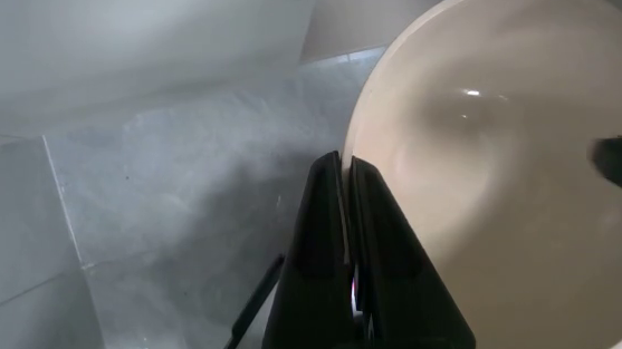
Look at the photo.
[request] I'm checking: the grey floor near (x=128, y=204) further than 80 cm from the camera?
[reply] No
[request] I'm checking: the surface at (x=162, y=119) further than 30 cm from the camera?
[reply] Yes
[request] I'm checking: the surface at (x=426, y=0) further than 28 cm from the camera?
[reply] Yes
[request] I'm checking: the surface at (x=134, y=279) further than 30 cm from the camera?
[reply] Yes
[request] I'm checking: the surface at (x=277, y=49) further than 90 cm from the camera?
[reply] No
[request] I'm checking: the surface at (x=336, y=71) further than 50 cm from the camera?
[reply] Yes
[request] Tell me the distance from the camera to the surface at (x=46, y=104). Answer in a sentence.
[reply] The camera is 42.5 cm from the surface at (x=46, y=104).
[request] I need the actual distance from the surface at (x=53, y=270) to the grey floor near (x=128, y=204), not the on-screen one. Tell me briefly.
[reply] Best guess: 15.1 cm.
